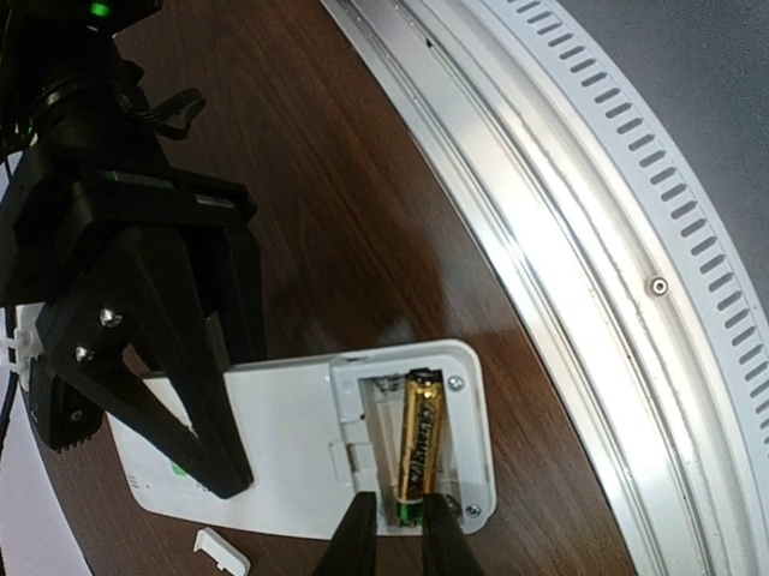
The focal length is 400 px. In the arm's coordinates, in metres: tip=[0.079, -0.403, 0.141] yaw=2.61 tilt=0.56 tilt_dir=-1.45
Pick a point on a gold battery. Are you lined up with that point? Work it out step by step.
Gold battery: pixel (423, 407)
Going straight down, the gripper lands at: (407, 499)
Error right in the picture ≈ 0.005 m
Error up in the picture ≈ 0.027 m
Picture right, in the arm's axes = (cos(yaw), sin(yaw)) = (cos(2.61), sin(2.61)) = (-0.862, 0.507)
Picture up, in the arm's axes = (-sin(yaw), cos(yaw)) = (-0.507, -0.862)
Move = error right × picture right + error up × picture up = 0.005 × (-0.862, 0.507) + 0.027 × (-0.507, -0.862) = (-0.018, -0.021) m
Goal = tip + move = (0.079, -0.403) + (-0.018, -0.021) = (0.061, -0.424) m
Distance to move = √((-0.018)² + (-0.021)²) = 0.028 m
Lined up (within 0.02 m)? 0.028 ≥ 0.02, so no
